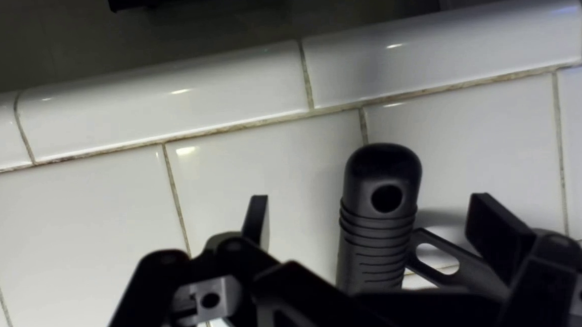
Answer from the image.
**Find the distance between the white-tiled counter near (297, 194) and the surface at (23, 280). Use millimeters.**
168mm

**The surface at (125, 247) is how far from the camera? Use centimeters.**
21.9cm

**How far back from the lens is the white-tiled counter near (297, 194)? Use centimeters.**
21.7cm

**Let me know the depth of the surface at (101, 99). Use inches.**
8.0in

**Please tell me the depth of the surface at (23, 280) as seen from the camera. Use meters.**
0.220m

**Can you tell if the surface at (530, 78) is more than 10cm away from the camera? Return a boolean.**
True

